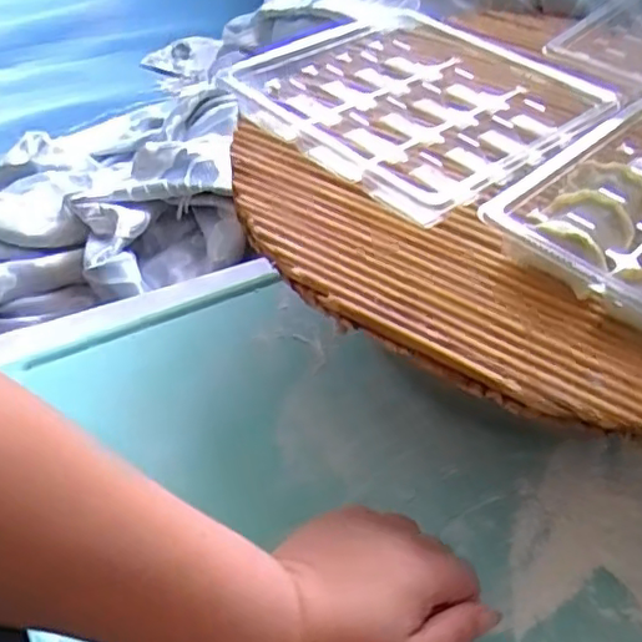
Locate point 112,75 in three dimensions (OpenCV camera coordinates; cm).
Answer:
(-33.5, -39.5, 112.7)

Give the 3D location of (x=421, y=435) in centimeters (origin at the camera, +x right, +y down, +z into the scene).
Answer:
(6.5, 7.4, 45.2)

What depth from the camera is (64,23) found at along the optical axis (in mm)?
1220

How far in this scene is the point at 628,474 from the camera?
0.43m

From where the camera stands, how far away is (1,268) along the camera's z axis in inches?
27.67

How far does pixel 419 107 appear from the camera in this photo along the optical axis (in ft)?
1.72

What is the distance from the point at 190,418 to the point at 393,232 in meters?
0.18

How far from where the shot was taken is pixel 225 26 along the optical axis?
1.20 metres

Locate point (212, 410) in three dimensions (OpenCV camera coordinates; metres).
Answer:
(-0.071, 0.059, 0.461)

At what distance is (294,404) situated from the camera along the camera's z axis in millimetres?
471

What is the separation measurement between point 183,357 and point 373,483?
162 millimetres

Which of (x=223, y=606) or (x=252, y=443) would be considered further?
(x=252, y=443)

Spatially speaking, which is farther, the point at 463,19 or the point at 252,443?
the point at 463,19

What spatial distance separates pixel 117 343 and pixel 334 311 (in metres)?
0.20

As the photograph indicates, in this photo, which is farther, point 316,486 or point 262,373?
point 262,373

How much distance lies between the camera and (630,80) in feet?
1.72

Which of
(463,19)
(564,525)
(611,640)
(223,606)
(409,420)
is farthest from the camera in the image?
(463,19)

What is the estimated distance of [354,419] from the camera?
0.46 meters

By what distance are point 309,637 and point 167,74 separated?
99.4cm

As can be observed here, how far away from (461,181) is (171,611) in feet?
1.05

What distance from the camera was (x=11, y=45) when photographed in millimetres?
1172

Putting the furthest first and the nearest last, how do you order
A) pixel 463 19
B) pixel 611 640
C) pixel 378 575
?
pixel 463 19, pixel 611 640, pixel 378 575

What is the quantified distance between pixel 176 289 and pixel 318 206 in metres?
0.17
